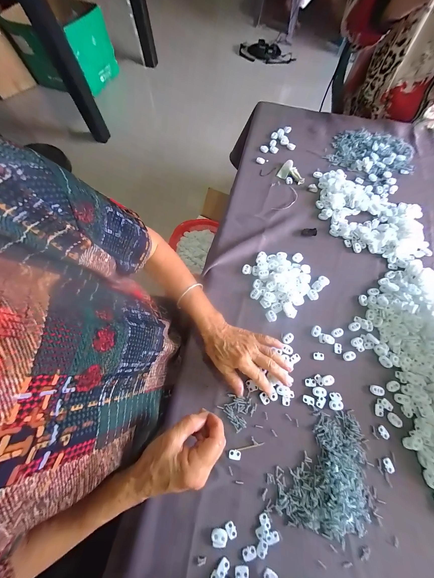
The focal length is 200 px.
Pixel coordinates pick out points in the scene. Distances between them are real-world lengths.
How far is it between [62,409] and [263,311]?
0.319m

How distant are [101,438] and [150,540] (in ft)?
0.899

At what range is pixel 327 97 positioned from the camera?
2.348ft

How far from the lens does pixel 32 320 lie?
155mm

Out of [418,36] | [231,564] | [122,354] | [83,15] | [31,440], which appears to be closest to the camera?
[31,440]

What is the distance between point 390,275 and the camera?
0.407 meters

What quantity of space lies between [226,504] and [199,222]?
729 mm

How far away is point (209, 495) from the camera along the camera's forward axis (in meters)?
0.303

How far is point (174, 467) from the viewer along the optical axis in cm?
22.2

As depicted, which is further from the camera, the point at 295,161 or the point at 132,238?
the point at 295,161

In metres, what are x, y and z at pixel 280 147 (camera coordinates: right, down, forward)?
(0.176, -0.387, 0.545)

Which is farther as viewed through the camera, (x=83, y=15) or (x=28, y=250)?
(x=83, y=15)

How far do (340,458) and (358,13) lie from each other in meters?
0.871

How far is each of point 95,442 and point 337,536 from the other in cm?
35.8

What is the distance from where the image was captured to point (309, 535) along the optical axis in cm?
28.0

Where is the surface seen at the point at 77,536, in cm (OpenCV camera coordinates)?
(-15.5, 27.6, 22.5)

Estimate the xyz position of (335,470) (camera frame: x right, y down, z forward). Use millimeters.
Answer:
(179, 272, 295)

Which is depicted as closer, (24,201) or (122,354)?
(24,201)

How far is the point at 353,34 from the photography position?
1.406 ft

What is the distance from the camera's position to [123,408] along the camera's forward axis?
246 millimetres

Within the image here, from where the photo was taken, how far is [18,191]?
0.149 m

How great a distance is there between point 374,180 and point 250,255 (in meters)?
0.378

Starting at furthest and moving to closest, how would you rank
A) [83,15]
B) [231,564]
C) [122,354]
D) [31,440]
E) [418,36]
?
[83,15], [418,36], [231,564], [122,354], [31,440]
